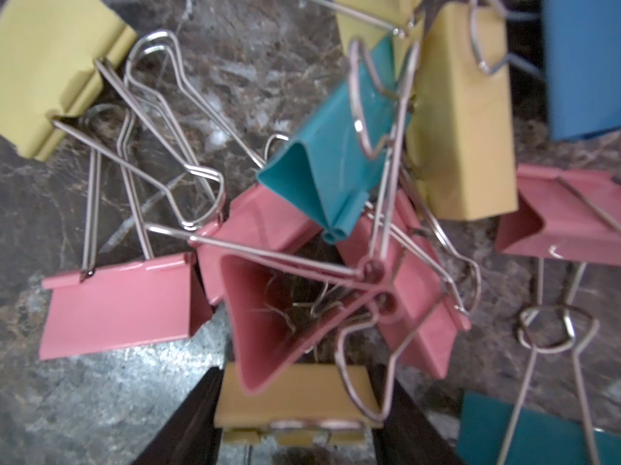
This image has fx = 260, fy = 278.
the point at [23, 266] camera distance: 10cm
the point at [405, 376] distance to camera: 10cm
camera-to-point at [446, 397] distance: 10cm
